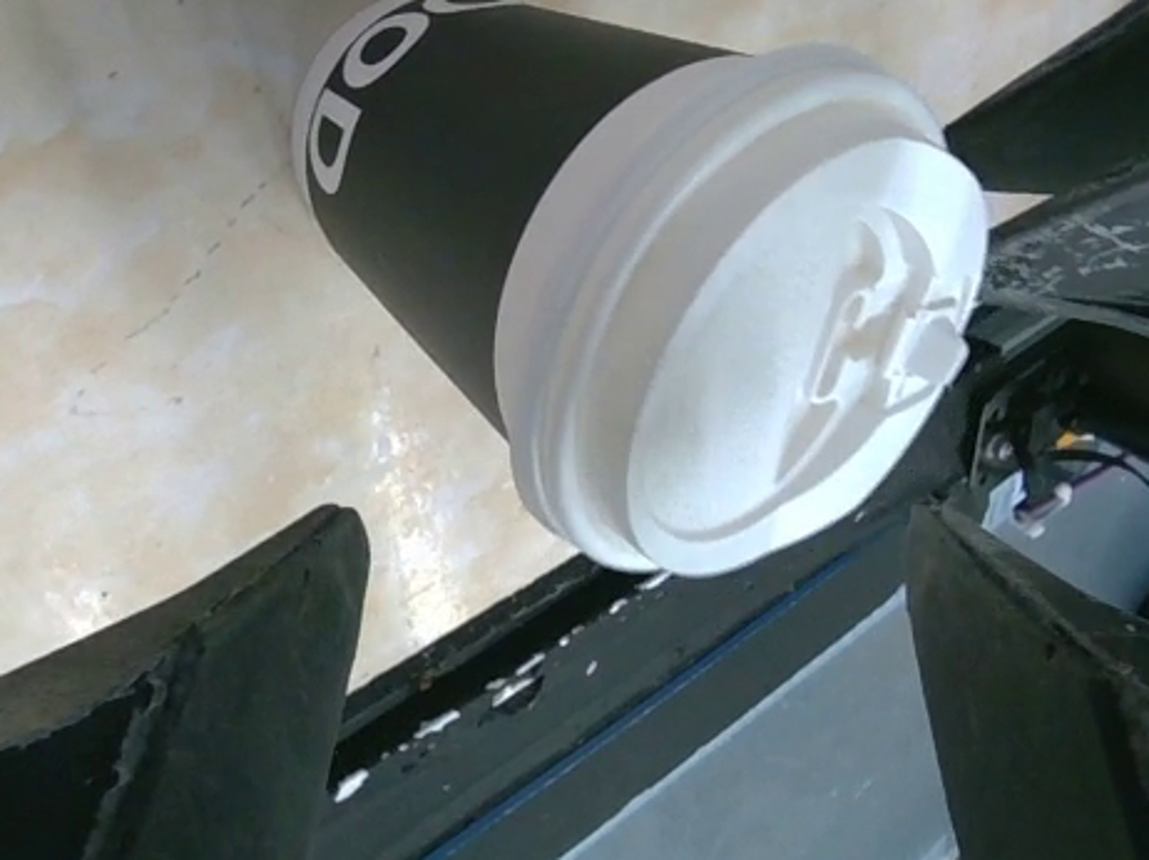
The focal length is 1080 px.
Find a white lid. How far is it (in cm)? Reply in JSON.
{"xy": [742, 282], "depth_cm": 14.6}
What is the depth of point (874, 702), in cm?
57.9
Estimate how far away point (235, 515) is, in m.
0.260
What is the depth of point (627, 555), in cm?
16.8
